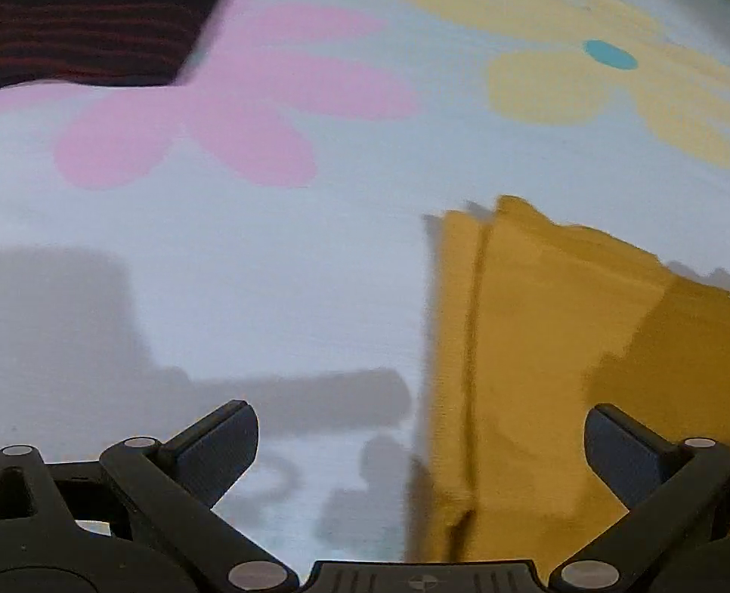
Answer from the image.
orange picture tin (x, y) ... not in view
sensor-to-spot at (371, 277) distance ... 235 mm
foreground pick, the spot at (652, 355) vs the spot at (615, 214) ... the spot at (652, 355)
